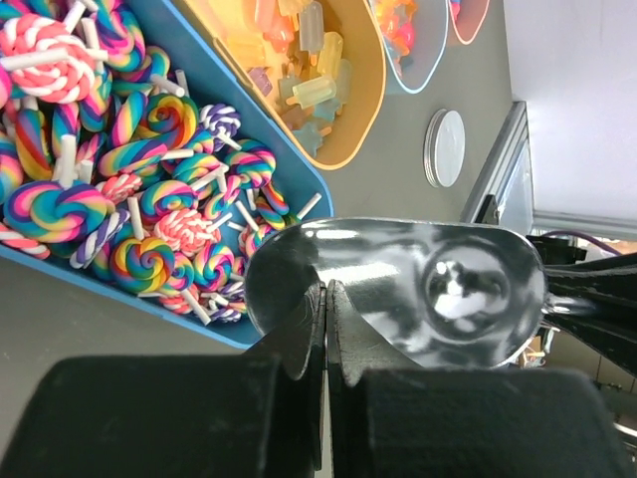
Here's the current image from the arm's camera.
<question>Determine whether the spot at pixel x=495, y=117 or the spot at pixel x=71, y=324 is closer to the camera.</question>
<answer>The spot at pixel x=71, y=324 is nearer.</answer>
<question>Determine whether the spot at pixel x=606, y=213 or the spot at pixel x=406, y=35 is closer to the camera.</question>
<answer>The spot at pixel x=406, y=35 is nearer.</answer>
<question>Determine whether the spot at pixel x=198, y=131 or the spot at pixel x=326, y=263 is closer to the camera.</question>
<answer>The spot at pixel x=326, y=263 is nearer.</answer>
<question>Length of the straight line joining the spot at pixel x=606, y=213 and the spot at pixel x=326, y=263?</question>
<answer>Estimated: 85.8 centimetres.</answer>
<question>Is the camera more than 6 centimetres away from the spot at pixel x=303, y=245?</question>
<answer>yep</answer>
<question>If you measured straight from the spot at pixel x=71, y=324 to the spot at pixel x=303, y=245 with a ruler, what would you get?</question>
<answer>Close to 11.4 centimetres.</answer>
